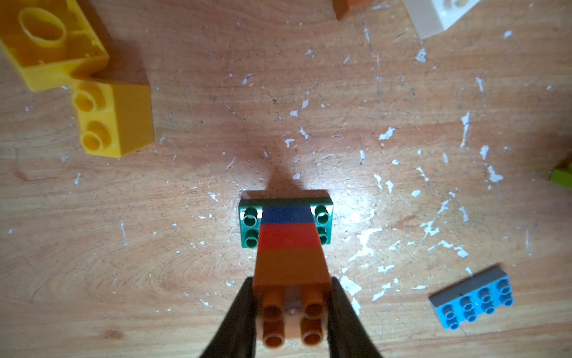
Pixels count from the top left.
Question: Grasp planning: width of the blue brick at [475, 297]? Use cm. Answer in JSON.
Answer: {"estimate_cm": 3.3}

